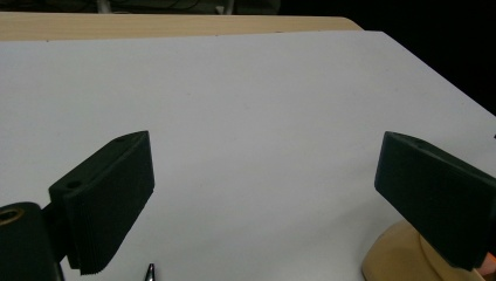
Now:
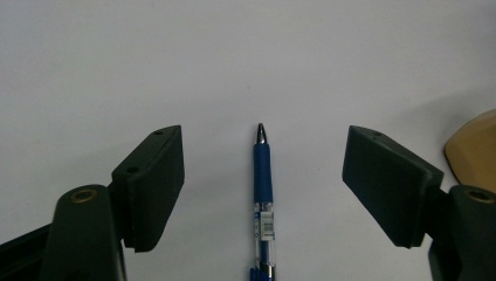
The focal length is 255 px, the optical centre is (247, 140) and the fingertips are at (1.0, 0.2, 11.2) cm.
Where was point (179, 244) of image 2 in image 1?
out of view
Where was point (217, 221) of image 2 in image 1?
out of view
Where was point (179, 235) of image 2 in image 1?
out of view
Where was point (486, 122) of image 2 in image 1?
[390, 240]
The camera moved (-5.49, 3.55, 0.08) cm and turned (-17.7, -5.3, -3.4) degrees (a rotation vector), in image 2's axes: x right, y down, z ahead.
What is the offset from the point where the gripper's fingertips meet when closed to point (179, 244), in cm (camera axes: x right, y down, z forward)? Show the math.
Same point in image 1: out of view, so can't triangulate
Depth ≈ 14.7 cm
Right of the camera = (x - centre x) · depth / focal length = (179 - 247) · 14.7 / 255 = -3.9 cm
Down from the camera = (y - centre y) · depth / focal length = (244 - 140) · 14.7 / 255 = 6.0 cm
Offset = (right, down, depth) - fingertips = (-3.9, 6.0, 14.7) - (1.0, 0.2, 11.2) = (-4.9, 5.8, 3.5) cm
Between the fingers? no
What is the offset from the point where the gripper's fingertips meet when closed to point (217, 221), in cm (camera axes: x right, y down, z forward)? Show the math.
Same point in image 1: out of view, so can't triangulate
Depth ≈ 15.6 cm
Right of the camera = (x - centre x) · depth / focal length = (217 - 247) · 15.6 / 255 = -1.8 cm
Down from the camera = (y - centre y) · depth / focal length = (221 - 140) · 15.6 / 255 = 5.0 cm
Offset = (right, down, depth) - fingertips = (-1.8, 5.0, 15.6) - (1.0, 0.2, 11.2) = (-2.8, 4.8, 4.4) cm
Between the fingers? no
